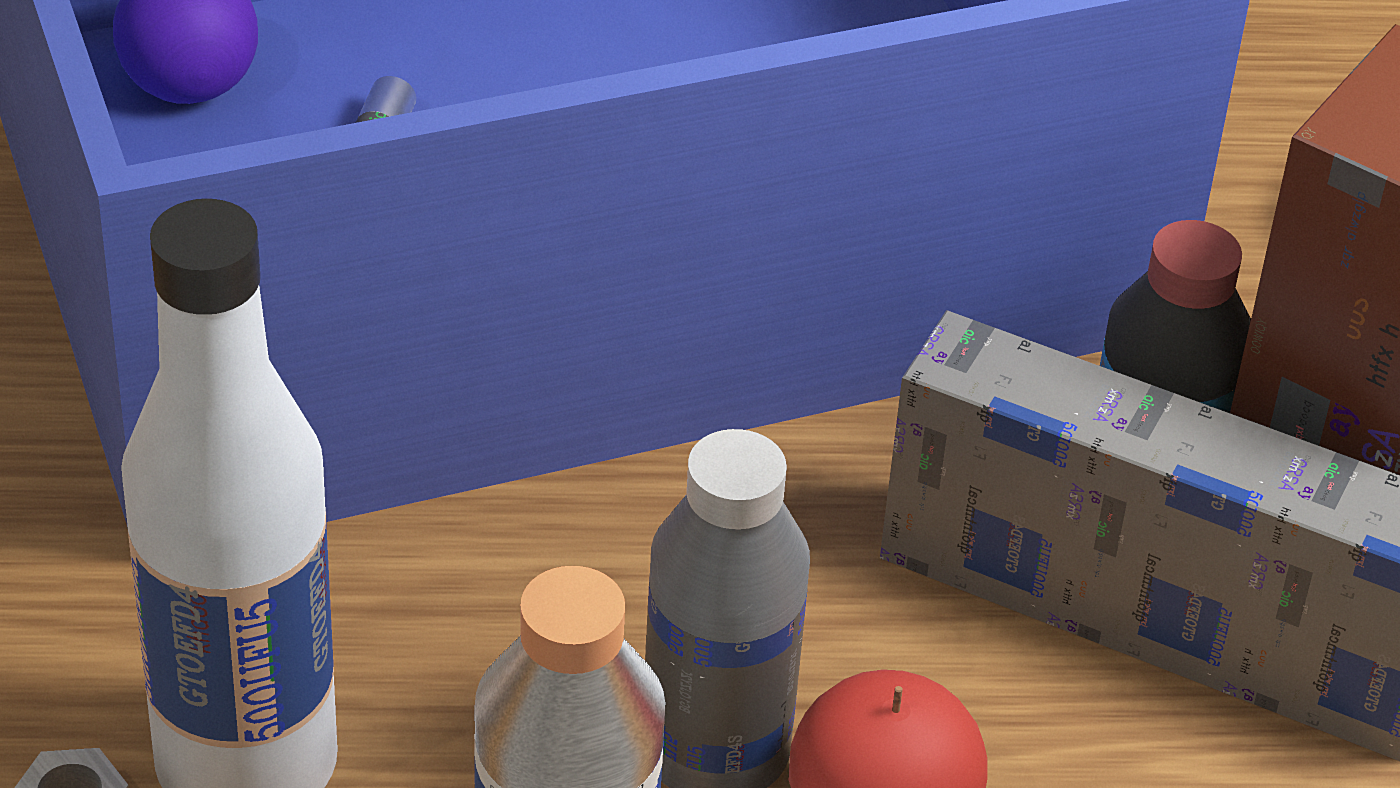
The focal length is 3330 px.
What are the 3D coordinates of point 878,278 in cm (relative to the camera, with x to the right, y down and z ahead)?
(6.3, -4.1, 118.1)

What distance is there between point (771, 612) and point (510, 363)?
166 mm

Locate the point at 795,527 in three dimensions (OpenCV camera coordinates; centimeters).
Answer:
(3.0, 4.2, 103.7)

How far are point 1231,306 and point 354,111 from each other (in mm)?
384

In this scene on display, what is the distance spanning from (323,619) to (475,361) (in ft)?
0.454

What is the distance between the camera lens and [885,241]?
1.169 metres

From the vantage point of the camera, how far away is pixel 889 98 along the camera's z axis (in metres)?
1.121

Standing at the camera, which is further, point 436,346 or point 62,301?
point 62,301

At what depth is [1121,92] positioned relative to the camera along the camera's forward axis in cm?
115.7

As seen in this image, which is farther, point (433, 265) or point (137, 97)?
point (137, 97)

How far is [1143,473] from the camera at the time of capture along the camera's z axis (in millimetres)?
1084

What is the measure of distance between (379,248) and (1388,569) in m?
0.342

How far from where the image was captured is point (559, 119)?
1077 mm

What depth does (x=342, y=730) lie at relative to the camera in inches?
43.52

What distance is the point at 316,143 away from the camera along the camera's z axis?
105.6 centimetres

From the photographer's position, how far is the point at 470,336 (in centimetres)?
113.2

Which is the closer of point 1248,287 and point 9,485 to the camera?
point 9,485
